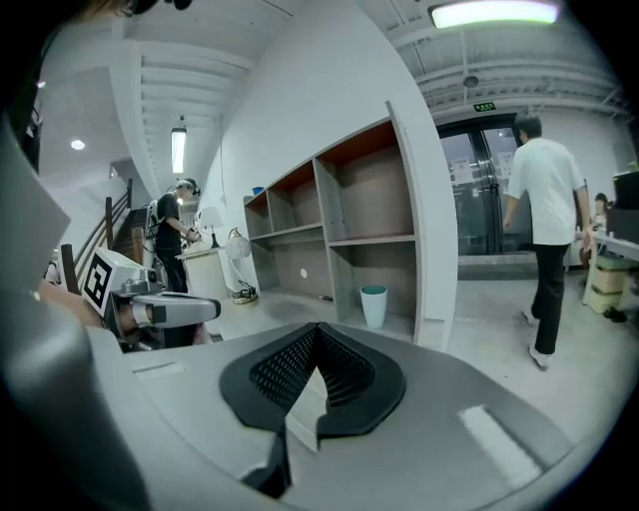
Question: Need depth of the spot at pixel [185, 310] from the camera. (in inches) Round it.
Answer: 5 in

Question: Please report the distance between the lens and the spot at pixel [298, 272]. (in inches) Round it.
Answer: 32 in

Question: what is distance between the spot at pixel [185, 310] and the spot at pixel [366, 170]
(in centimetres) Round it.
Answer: 55 cm

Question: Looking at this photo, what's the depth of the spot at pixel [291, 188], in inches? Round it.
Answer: 27 in

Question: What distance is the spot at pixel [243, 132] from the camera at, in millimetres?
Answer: 1033 mm

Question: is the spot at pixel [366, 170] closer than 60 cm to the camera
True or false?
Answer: true

